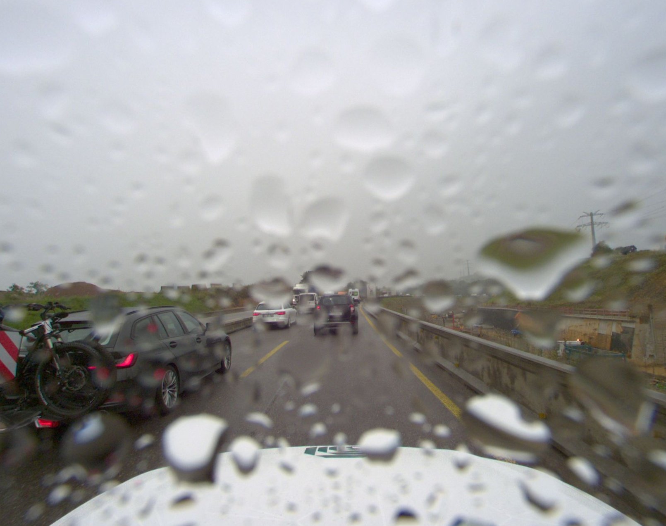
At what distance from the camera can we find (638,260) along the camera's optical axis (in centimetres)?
7493

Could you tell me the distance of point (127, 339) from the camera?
4.38 meters

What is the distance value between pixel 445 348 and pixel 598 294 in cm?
7971

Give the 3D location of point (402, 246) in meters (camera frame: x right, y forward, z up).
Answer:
(8.91, 52.44, 2.09)

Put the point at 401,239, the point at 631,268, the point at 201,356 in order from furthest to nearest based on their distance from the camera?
the point at 631,268 → the point at 401,239 → the point at 201,356

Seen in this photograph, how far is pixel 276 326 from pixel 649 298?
61.2m

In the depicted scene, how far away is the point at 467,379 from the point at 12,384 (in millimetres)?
6191

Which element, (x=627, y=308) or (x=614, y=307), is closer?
(x=627, y=308)

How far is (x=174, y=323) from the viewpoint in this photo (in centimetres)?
610

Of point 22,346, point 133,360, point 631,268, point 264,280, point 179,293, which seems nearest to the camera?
point 22,346

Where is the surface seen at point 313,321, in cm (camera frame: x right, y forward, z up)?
(-78, 1540, -225)

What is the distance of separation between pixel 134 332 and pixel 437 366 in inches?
226

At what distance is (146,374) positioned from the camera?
4.57m

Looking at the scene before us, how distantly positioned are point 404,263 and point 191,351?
47.6 meters

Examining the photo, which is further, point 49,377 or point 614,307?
point 614,307

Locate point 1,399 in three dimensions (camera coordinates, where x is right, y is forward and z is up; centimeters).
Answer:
(-299, 352, -122)

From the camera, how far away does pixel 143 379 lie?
4.59m

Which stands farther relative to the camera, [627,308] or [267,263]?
[627,308]

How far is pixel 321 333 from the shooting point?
15.4 metres

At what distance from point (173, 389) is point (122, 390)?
85 cm

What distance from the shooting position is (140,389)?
166 inches

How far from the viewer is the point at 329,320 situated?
1532cm

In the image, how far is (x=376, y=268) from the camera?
5289 centimetres
